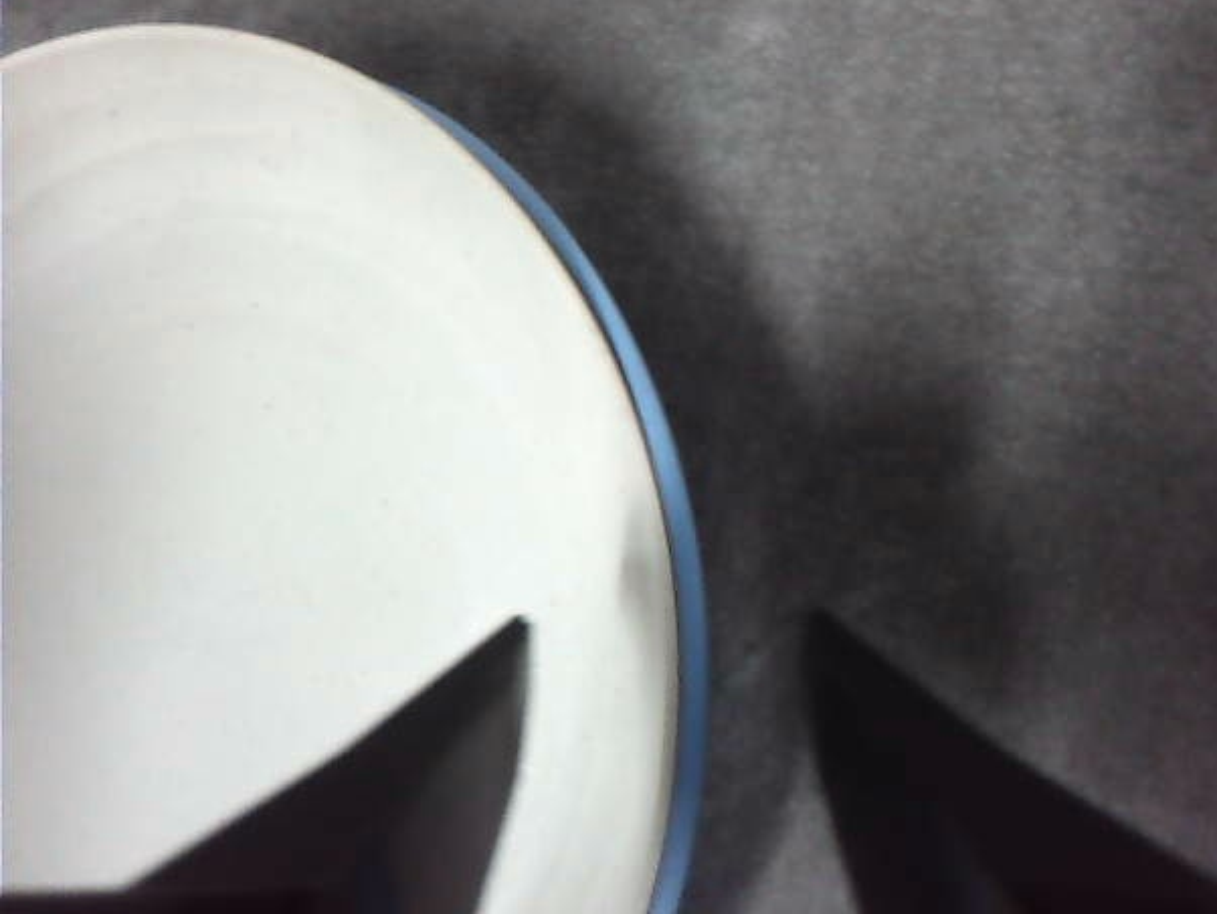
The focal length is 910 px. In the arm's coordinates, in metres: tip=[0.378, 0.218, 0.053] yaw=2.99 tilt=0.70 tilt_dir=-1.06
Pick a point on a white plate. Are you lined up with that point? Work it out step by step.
White plate: pixel (263, 409)
Where the gripper would land if lowered vertically: (679, 643)
Error right in the picture: about -0.089 m
Error up in the picture: about 0.039 m
Picture right, in the arm's axes = (cos(yaw), sin(yaw)) = (cos(2.99), sin(2.99)) = (-0.989, 0.151)
Picture up, in the arm's axes = (-sin(yaw), cos(yaw)) = (-0.151, -0.989)
Move = error right * picture right + error up * picture up = -0.089 * (-0.989, 0.151) + 0.039 * (-0.151, -0.989) = (0.082, -0.052) m
Goal = tip + move = (0.378, 0.218) + (0.082, -0.052) = (0.460, 0.166) m
Distance to move = sqrt(0.082^2 + (-0.052)^2) = 0.097 m
Lined up (within 0.02 m)? 0.097 >= 0.02, so no
